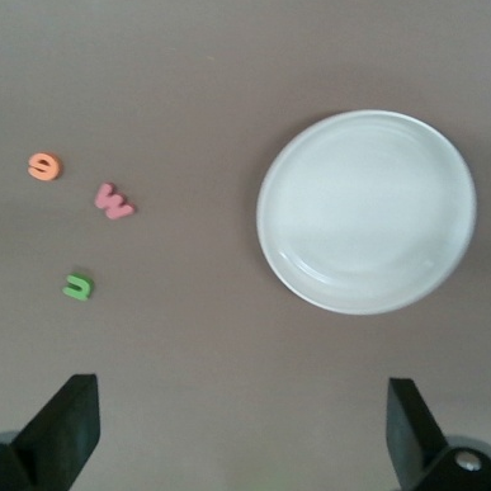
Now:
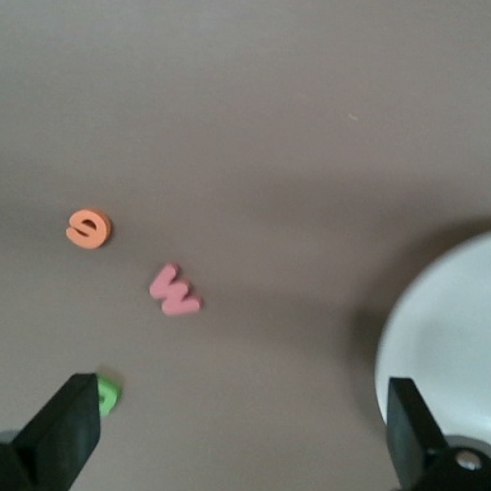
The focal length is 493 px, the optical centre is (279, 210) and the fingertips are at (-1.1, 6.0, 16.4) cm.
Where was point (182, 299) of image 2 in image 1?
[119, 206]
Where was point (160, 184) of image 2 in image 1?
[87, 126]
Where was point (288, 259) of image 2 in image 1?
[186, 166]
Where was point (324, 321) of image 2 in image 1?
[220, 207]
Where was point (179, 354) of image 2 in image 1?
[126, 247]
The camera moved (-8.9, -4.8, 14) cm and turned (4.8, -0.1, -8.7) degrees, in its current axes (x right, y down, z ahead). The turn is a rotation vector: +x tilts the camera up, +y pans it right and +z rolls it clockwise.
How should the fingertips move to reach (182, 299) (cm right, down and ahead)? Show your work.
In image 1: (119, 206)
Lens distortion: small
With the camera's turn undone = (119, 206) rotated by (-4.8, 0.1, 8.7) degrees = (119, 223)
Shift in y = 223 - 299 = -76 px
Pixels from centre = 223 - 210 = 13 px
Depth = (focal length * move down - pixels from centre * move ahead) / shift = (493 * (-4.8) - 13 * 14) / (-76) = (-2366.4 - 182) / (-76) = -2548.4 / (-76) = 33.5 cm
Right of the camera = (x - centre x) * depth / focal length = (182 - 279) * 33.5 / 493 = -6.6 cm
Down from the camera = (y - centre y) * depth / focal length = (299 - 210) * 33.5 / 493 = 6.0 cm
From the fingertips = (right, down, depth) - fingertips = (-6.6, 6.0, 33.5) - (-1.1, 6.0, 16.4) = (-5.5, 0.0, 17.1) cm
Would the fingertips close on that exact spot? no
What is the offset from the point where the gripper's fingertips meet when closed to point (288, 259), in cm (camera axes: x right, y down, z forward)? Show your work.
In image 1: (186, 166)
Lens distortion: small
With the camera's turn undone = (186, 166) rotated by (-4.8, 0.1, 8.7) degrees = (192, 194)
Shift in x = 192 - 288 = -96 px
Pixels from centre = 192 - 279 = -87 px
Depth = (focal length * move right - pixels from centre * move ahead) / shift = (493 * (-8.9) - (-87) * 14) / (-96) = (-4387.7 - (-1218)) / (-96) = -3169.7 / (-96) = 33.0 cm
Right of the camera = (x - centre x) * depth / focal length = (288 - 279) * 33.0 / 493 = 0.6 cm
Down from the camera = (y - centre y) * depth / focal length = (259 - 210) * 33.0 / 493 = 3.3 cm
From the fingertips = (right, down, depth) - fingertips = (0.6, 3.3, 33.0) - (-1.1, 6.0, 16.4) = (1.7, -2.7, 16.6) cm
Would the fingertips close on that exact spot? no
